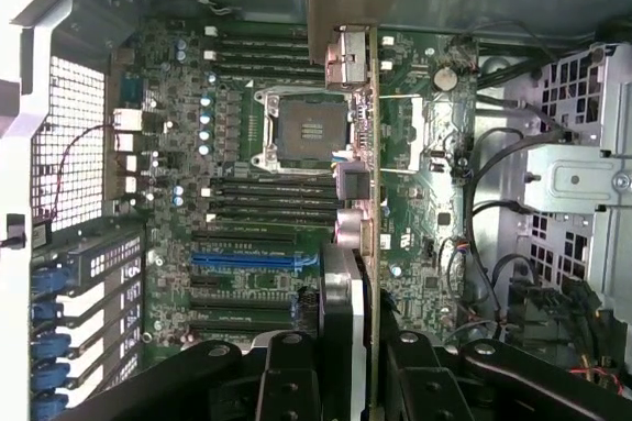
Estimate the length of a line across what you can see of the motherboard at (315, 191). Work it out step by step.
True size ≈ 29.1 cm
Edges: (123, 191), (461, 191)
Apparent size = 461 - 123 = 338 px
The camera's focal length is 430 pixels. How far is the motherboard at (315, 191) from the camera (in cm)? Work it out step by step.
Distance from the camera = focal length * true size / apparent size = 430 * 29.1 / 338 = 37.0 cm
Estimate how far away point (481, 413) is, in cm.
9.6
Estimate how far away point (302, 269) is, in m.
0.38
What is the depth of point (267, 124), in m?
0.37
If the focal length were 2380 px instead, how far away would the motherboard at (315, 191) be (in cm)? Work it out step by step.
Distance from the camera = focal length * true size / apparent size = 2380 * 29.1 / 338 = 204.9 cm
